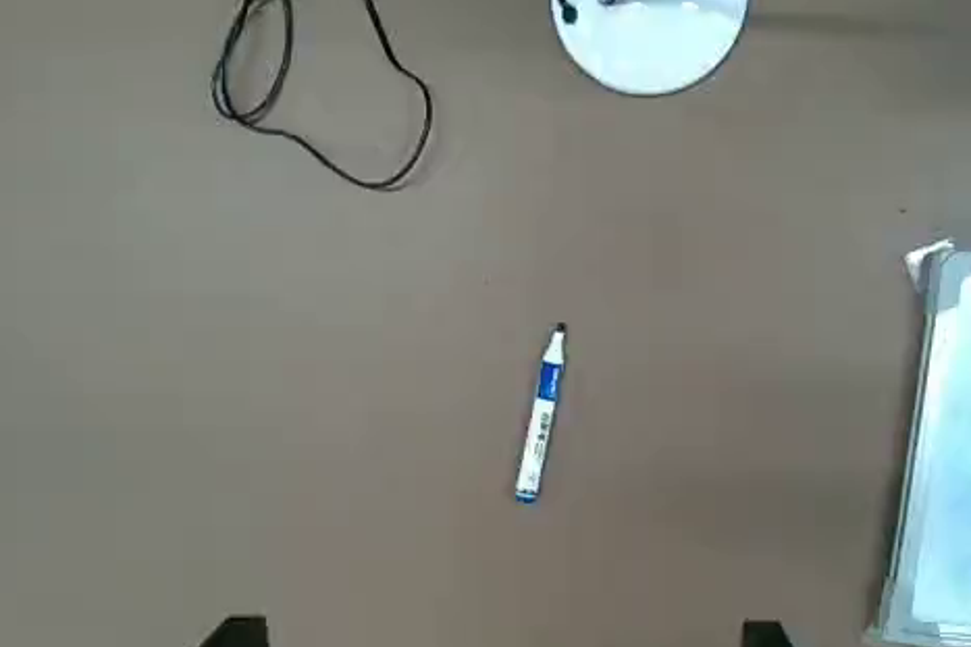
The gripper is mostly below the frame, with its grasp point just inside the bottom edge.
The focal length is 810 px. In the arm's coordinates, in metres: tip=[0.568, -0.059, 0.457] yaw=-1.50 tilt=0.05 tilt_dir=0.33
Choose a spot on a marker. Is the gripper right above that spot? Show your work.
Marker: pixel (552, 365)
Where the gripper would land: (558, 388)
Offset right in the image ≈ -0.005 m
Offset up in the image ≈ 0.018 m
Image right, in the arm's axes = (cos(yaw), sin(yaw)) = (cos(-1.50), sin(-1.50)) = (0.071, -0.997)
Image up, in the arm's axes = (-sin(yaw), cos(yaw)) = (0.997, 0.071)
Move = offset right · image right + offset up · image up = -0.005 · (0.071, -0.997) + 0.018 · (0.997, 0.071) = (0.018, 0.006) m
Target = tip + move = (0.568, -0.059) + (0.018, 0.006) = (0.586, -0.053) m
Length of the move = √(0.018² + 0.006²) = 0.019 m
Lined up (within 0.02 m)? 0.019 < 0.02, so yes
